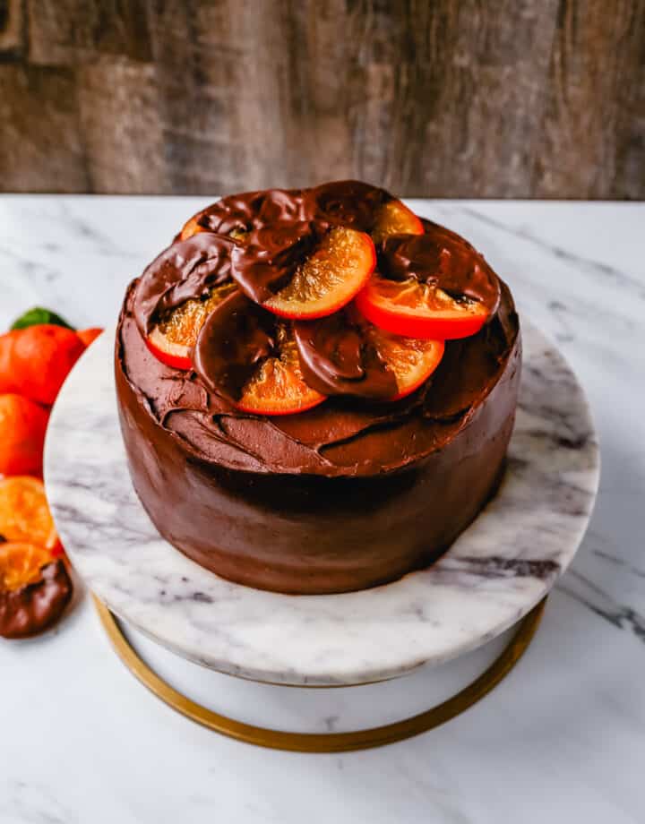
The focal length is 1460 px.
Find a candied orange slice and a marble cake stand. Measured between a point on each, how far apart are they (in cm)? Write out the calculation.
Candied orange slice: pixel (419, 310), depth ≈ 71.6 cm
Marble cake stand: pixel (322, 623), depth ≈ 72.7 cm
Difference in the image plane ≈ 16.3 cm
Depth difference = 72.7 - 71.6 = 1.1 cm
Distance = √(difference in the image plane² + depth difference²) = √(16.3² + 1.1²) = 16.3 cm
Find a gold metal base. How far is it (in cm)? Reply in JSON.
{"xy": [326, 739], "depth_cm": 77.1}
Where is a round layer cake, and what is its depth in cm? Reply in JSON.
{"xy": [316, 389], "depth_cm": 70.2}
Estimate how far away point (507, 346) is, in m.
0.74
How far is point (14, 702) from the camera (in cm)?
79.4
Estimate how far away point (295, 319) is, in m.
0.71
